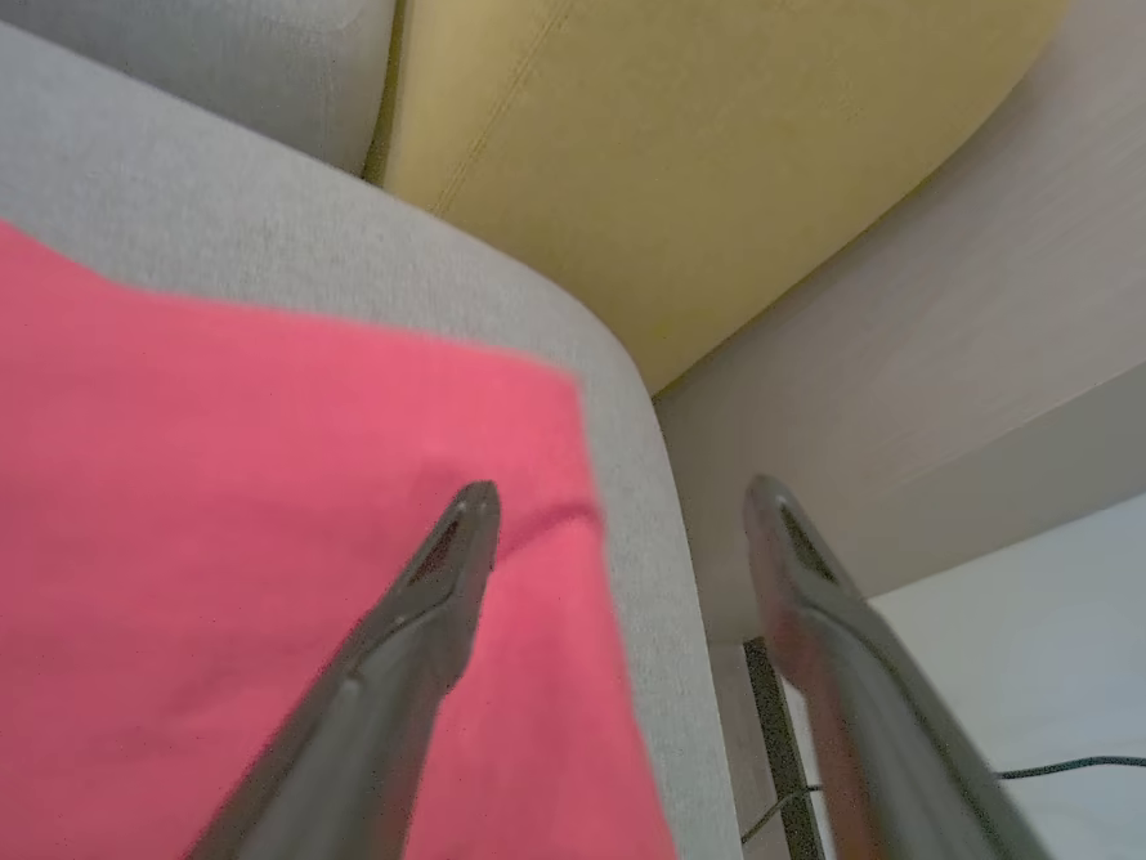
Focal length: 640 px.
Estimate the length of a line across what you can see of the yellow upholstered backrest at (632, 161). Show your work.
Physical span ≈ 39.8 cm
Edges: (372, 161), (940, 161)
Apparent span = 940 - 372 = 568 px
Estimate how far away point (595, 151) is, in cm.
38.2
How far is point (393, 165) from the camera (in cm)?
44.8
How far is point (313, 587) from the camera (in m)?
0.192
